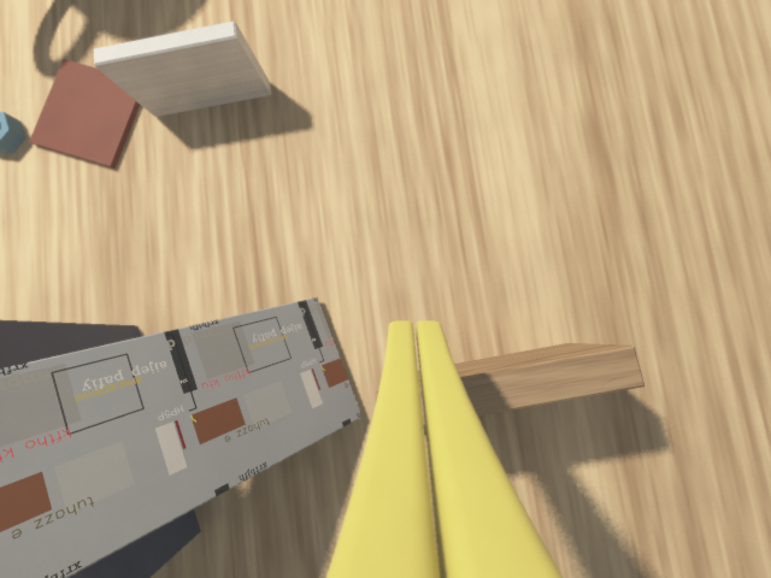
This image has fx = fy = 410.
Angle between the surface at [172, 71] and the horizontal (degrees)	90
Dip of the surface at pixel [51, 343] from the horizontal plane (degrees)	90
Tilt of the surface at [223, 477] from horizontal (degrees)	48
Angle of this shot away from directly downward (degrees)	8
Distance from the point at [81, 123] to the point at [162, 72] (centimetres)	6.9
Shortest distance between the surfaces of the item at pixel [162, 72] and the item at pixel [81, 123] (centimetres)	0.8
